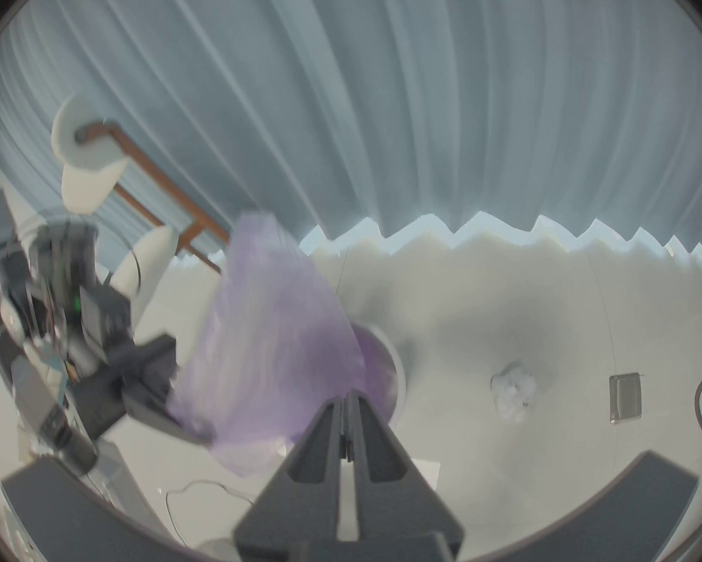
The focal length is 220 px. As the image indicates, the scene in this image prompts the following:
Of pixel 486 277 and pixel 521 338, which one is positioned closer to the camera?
pixel 521 338

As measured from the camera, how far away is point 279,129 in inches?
17.56

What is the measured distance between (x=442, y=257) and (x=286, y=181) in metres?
0.555

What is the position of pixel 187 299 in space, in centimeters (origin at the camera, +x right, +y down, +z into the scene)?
(-87.8, 9.0, 99.2)

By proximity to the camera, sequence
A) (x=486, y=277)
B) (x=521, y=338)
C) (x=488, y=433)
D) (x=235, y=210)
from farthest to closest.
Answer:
(x=235, y=210)
(x=486, y=277)
(x=521, y=338)
(x=488, y=433)

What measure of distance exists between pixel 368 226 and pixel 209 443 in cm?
76.5

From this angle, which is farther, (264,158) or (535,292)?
(264,158)

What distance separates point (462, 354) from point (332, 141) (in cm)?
63.9

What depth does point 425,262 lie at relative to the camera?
2.093 feet

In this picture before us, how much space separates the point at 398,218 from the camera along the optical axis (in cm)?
65.4

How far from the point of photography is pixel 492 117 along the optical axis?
1.218 ft

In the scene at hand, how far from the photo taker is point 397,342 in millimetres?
542

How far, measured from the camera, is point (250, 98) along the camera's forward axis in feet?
1.205

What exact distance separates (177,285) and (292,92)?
1256 millimetres

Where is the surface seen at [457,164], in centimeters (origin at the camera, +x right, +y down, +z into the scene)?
(23.8, -26.2, 42.6)

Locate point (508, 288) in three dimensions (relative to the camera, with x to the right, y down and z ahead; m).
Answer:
(0.423, 0.018, 0.504)

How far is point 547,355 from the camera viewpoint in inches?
15.11

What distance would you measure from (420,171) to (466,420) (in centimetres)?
63.7

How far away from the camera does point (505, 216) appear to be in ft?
1.810

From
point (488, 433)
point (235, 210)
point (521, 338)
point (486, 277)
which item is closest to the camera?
point (488, 433)

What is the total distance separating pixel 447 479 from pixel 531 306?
460 millimetres

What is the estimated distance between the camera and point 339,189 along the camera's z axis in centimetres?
64.2

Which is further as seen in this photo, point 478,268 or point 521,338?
point 478,268
